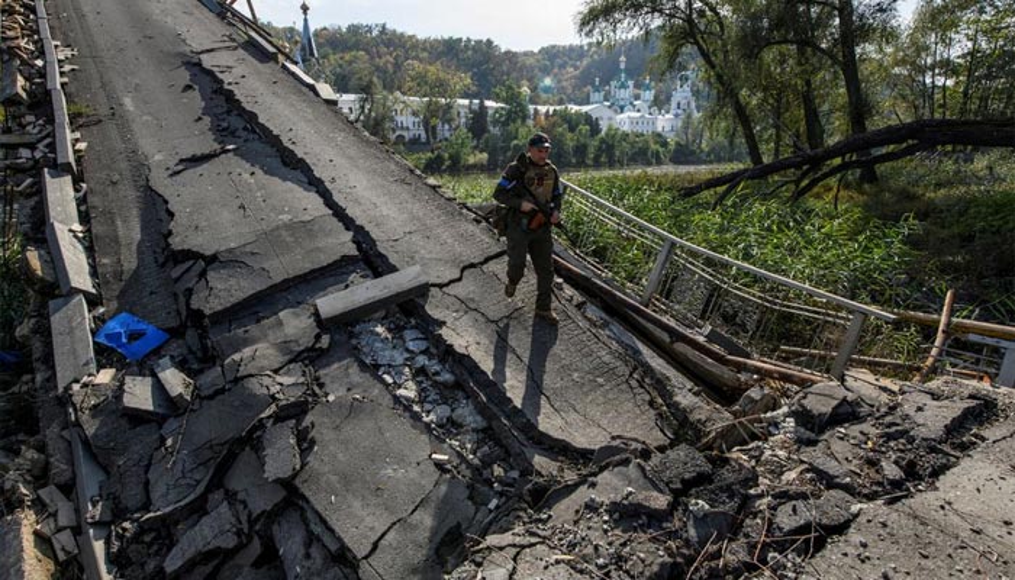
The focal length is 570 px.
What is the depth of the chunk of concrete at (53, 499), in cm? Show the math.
Edge pixels: (37, 490), (70, 503)
True size ≈ 26.1 cm
Apparent size = √((70 - 37)² + (503 - 490)²) = 35 px
Distance = focal length × true size / apparent size = 570 × 26.1 / 35 = 425.1 cm
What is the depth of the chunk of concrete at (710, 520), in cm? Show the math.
Edge pixels: (684, 520), (734, 520)
True size ≈ 26.9 cm
Apparent size = 734 - 684 = 50 px
Distance = focal length × true size / apparent size = 570 × 26.9 / 50 = 306.7 cm
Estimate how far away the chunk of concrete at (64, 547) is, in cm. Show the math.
Edge pixels: (59, 531), (69, 560)
True size ≈ 21.0 cm
Apparent size = √((69 - 59)² + (560 - 531)²) = 31 px
Distance = focal length × true size / apparent size = 570 × 21.0 / 31 = 386.1 cm
